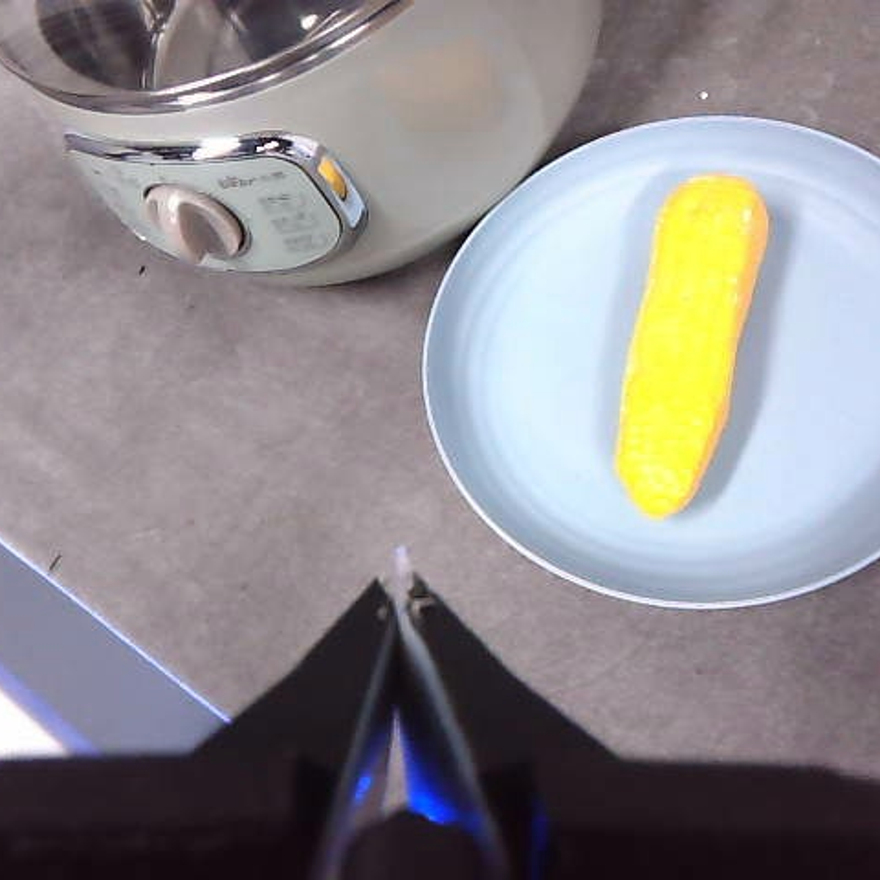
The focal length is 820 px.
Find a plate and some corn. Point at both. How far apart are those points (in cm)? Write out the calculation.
Plate: pixel (847, 435), depth ~ 30.0 cm
Corn: pixel (712, 220), depth ~ 30.5 cm
Offset across the image ~ 9.2 cm
Depth offset = 30.5 - 30.0 = 0.5 cm
Total distance = sqrt(offset across the image**2 + depth offset**2) = sqrt(9.2**2 + 0.5**2) = 9.2 cm
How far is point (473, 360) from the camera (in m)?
0.351
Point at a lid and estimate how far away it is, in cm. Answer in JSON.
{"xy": [121, 55], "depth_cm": 37.1}
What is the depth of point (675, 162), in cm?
34.9
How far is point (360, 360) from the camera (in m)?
0.379
